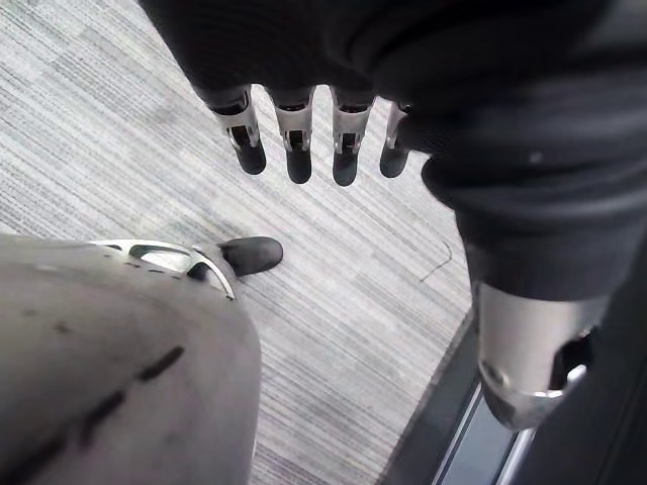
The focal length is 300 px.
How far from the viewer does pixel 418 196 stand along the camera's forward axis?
65.5 centimetres

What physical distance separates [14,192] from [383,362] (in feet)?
2.294

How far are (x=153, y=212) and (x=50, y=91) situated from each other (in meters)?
0.256

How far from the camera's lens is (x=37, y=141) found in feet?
1.635

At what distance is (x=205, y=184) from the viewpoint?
0.553 m

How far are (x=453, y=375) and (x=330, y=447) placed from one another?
0.282 metres

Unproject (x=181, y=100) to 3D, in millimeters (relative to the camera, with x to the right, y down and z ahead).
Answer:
(-270, -269, 550)

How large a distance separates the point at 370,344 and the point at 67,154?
0.627 meters

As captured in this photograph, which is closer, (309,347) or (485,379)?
(485,379)

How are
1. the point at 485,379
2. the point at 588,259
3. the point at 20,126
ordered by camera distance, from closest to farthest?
1. the point at 588,259
2. the point at 485,379
3. the point at 20,126

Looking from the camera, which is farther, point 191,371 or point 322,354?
point 322,354

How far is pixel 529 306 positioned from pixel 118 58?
0.709 metres

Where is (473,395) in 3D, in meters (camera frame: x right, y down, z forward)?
(0.250, 0.257, 0.550)

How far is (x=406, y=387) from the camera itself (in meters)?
0.624

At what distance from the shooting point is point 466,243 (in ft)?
0.250

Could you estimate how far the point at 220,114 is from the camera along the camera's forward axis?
0.416 ft

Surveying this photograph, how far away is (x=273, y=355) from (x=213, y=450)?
0.460m

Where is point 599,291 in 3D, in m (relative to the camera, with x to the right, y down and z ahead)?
(0.058, 0.009, 0.067)

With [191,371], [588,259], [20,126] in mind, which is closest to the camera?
[588,259]

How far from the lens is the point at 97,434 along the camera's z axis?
7.9 centimetres

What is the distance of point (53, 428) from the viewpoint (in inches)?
2.79

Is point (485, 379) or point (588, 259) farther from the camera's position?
point (485, 379)

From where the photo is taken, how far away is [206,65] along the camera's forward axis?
0.083 meters
